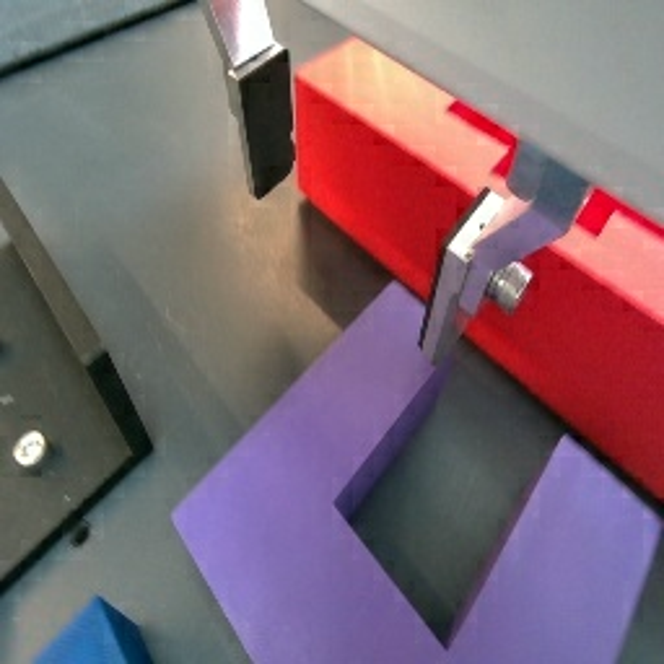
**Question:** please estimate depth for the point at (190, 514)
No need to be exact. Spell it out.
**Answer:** one hundred thirteen millimetres

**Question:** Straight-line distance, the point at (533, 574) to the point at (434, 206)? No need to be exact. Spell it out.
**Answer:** one hundred three millimetres

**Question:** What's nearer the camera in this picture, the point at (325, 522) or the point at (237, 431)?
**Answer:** the point at (325, 522)

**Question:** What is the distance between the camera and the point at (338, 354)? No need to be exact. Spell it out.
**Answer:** one hundred forty millimetres

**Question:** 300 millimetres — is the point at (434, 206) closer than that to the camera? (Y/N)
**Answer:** Y

